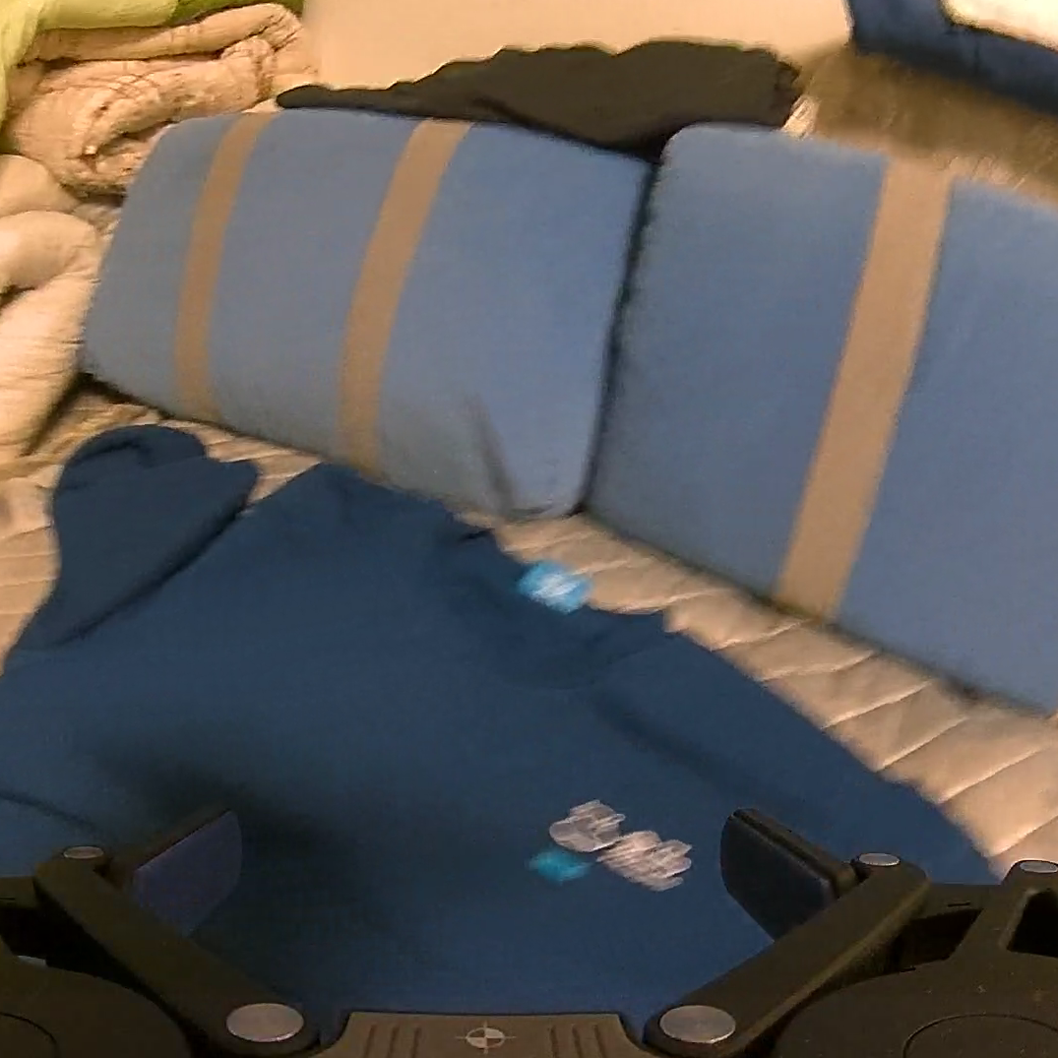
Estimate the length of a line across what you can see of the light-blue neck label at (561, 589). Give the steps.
Physical size ≈ 4.4 cm
Edge pixels: (524, 572), (585, 601)
Apparent size = √((585 − 524)² + (601 − 572)²) = 68 px
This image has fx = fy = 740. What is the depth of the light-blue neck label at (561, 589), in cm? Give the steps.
Depth = focal length × physical size ÷ apparent size = 740 × 4.4 ÷ 68 = 47.9 cm
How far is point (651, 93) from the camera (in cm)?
44.6
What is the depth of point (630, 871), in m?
0.320
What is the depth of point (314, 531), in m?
0.502
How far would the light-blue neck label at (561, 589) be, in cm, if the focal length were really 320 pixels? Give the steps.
Depth = focal length × physical size ÷ apparent size = 320 × 4.4 ÷ 68 = 20.7 cm
